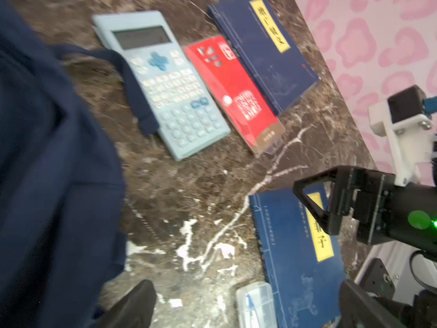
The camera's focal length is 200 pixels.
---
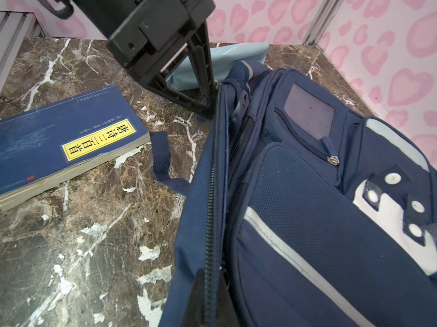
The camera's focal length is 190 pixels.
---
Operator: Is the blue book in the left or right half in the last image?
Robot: left
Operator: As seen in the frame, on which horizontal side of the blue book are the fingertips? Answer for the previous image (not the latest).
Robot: left
